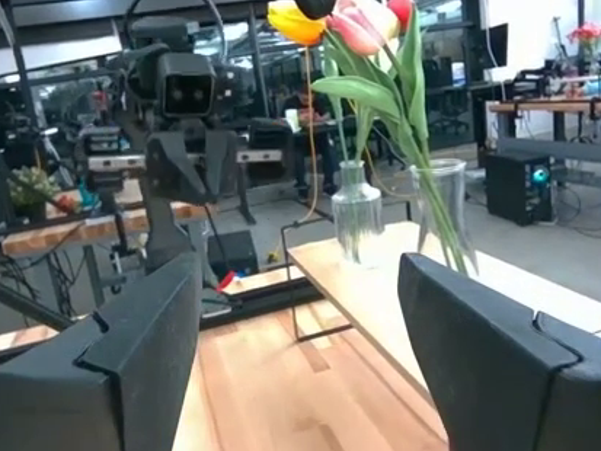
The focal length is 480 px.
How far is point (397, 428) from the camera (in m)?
0.50
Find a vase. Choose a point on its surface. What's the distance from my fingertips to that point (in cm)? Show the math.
Where the fingertips would meet: at (312, 277), depth ≈ 10.9 cm
Vase: at (358, 198), depth ≈ 55.3 cm
Ahead = object depth - fingertip depth = 55.3 - 10.9 = 44.4 cm
Right of the fingertips ≈ 9.7 cm
Down from the fingertips ≈ -1.7 cm
Straight-line distance = √(ahead² + right² + down²) = √(44.4² + 9.7² + (-1.7)²) = 45.5 cm
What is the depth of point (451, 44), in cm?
480.6
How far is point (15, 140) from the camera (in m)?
2.09
